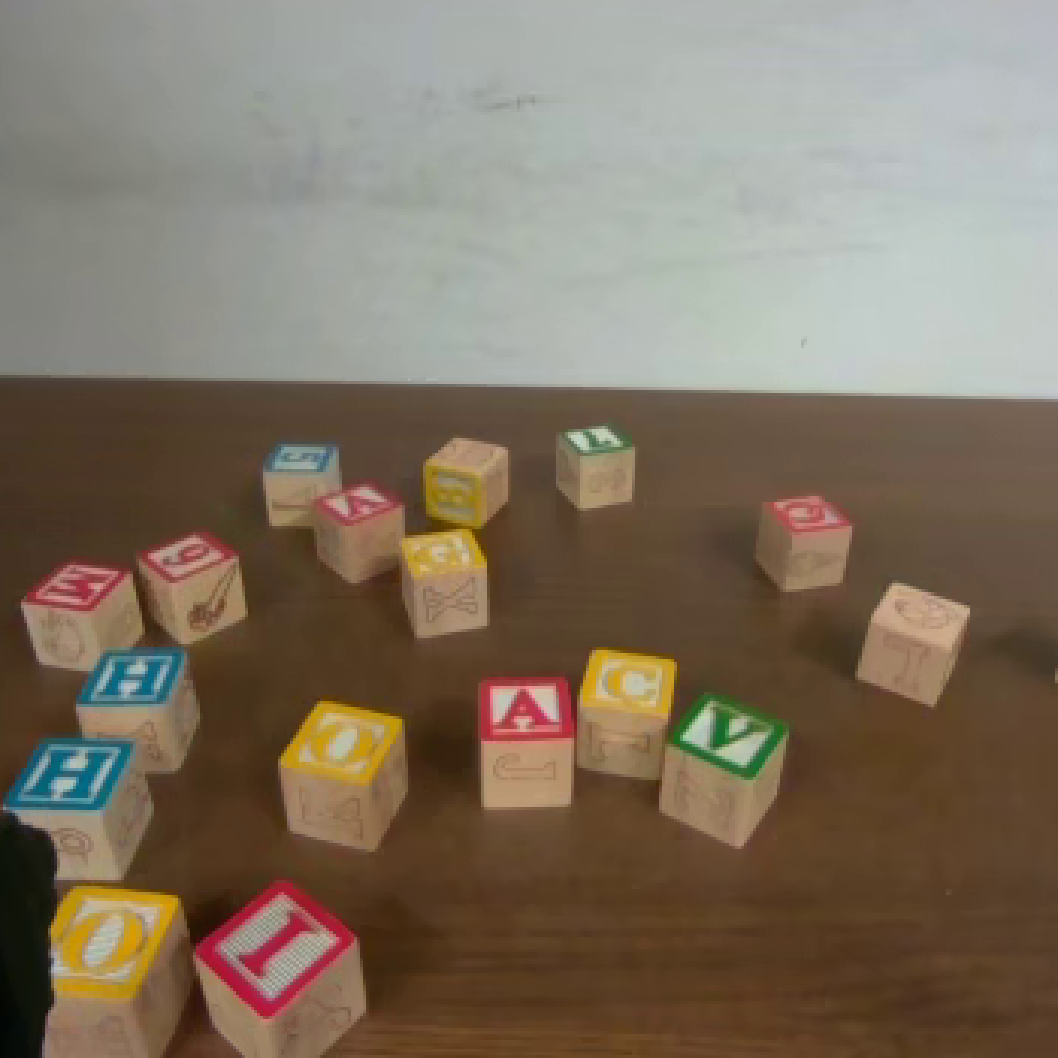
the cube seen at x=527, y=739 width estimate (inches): 1.1
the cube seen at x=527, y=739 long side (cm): 4.1
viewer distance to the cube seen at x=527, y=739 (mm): 310
